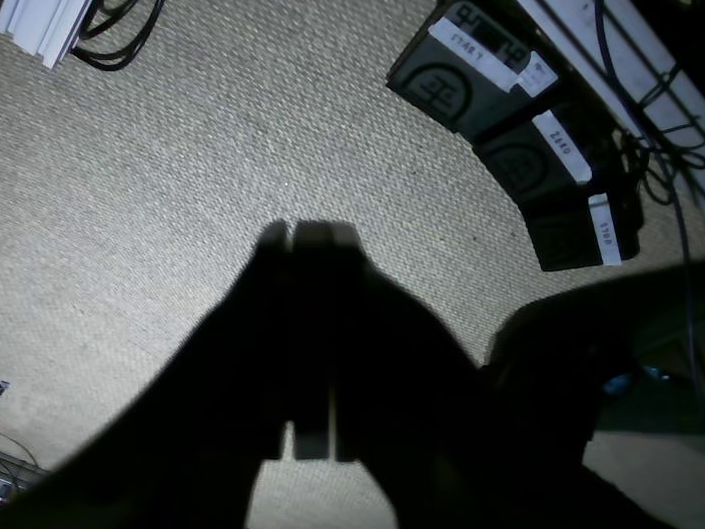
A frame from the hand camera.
The estimated depth of the point at (419, 64) from the camera is 54.8 cm.
The distance of the point at (469, 61) from the point at (605, 167) is about 18.3 cm.
The difference in camera distance, the point at (605, 167) minus the point at (539, 1), is 14.5 cm.
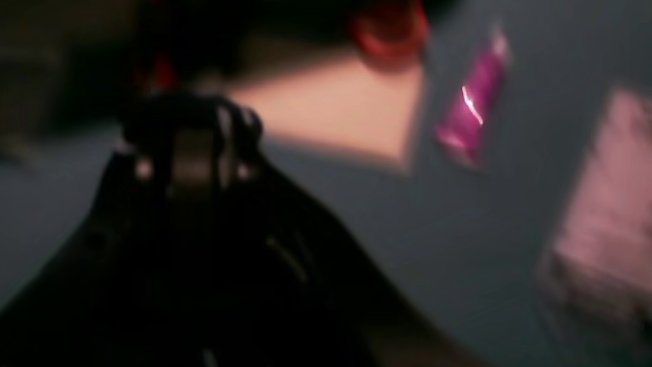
The estimated depth of the point at (454, 324) from the camera is 30.3 cm.
The distance of the point at (354, 167) from the point at (378, 185) is about 1.9 cm.
